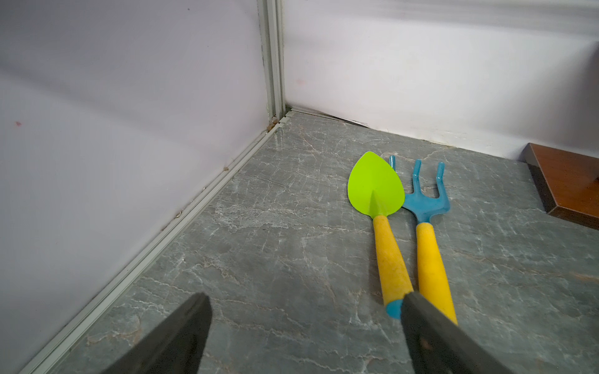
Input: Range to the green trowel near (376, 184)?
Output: 11 inches.
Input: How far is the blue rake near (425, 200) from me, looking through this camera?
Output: I'd estimate 11 inches.
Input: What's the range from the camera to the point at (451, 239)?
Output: The camera is 9 inches from the point at (451, 239).
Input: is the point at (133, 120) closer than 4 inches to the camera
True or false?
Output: False.
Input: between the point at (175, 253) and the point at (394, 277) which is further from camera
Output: That would be the point at (175, 253).
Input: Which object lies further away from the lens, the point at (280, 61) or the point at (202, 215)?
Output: The point at (280, 61) is more distant.
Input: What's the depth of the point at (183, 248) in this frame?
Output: The camera is 9 inches from the point at (183, 248).
